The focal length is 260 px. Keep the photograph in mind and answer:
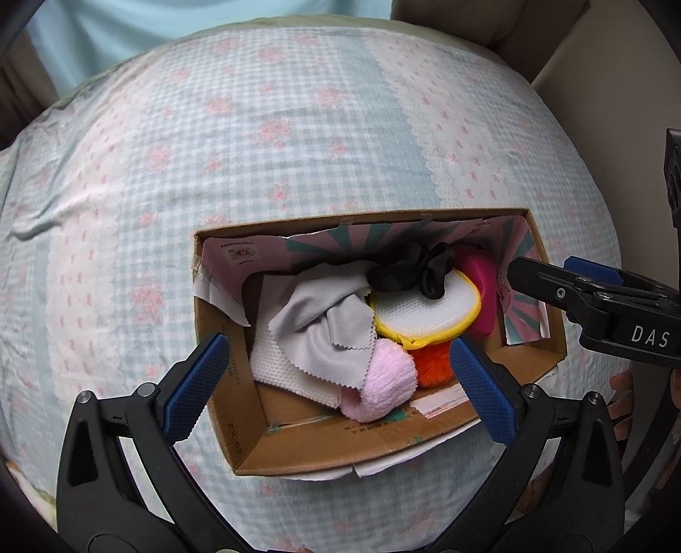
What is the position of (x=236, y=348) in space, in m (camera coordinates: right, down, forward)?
(-0.086, 0.073, 0.196)

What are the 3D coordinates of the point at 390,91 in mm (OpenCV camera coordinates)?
(83, -280, 365)

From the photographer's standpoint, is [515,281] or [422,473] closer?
[515,281]

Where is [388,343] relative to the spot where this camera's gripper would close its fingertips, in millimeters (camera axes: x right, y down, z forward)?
(39, 31, 69)

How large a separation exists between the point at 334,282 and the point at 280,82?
1.114 feet

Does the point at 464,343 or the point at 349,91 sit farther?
the point at 349,91

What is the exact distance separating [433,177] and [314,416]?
0.324m

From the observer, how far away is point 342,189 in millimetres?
303

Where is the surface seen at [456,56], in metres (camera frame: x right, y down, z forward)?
(0.282, -0.494, 0.445)

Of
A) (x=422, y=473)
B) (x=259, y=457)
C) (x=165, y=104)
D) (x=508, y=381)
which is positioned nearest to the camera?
(x=508, y=381)

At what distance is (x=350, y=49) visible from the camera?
38.7 centimetres

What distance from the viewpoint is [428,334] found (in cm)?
19.7

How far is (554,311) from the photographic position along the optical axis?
0.199m

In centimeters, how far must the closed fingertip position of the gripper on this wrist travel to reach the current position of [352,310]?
7.3

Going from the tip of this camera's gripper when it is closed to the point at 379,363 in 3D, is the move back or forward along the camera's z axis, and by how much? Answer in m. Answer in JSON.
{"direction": "forward", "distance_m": 0.047}

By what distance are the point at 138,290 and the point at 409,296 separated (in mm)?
294

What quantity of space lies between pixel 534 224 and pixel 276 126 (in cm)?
33.8

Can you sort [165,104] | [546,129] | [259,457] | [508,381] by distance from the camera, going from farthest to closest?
[546,129] → [165,104] → [259,457] → [508,381]

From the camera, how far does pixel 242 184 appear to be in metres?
0.286

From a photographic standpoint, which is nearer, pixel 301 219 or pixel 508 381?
pixel 508 381

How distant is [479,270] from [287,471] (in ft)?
0.810

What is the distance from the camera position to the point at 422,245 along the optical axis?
220 millimetres

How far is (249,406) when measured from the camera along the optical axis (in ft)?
0.604

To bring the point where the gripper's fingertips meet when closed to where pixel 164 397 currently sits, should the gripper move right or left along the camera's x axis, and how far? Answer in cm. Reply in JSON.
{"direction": "left", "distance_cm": 6.1}

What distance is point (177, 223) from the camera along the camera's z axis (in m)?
0.261

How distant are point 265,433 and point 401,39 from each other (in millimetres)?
723

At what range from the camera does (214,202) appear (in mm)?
275
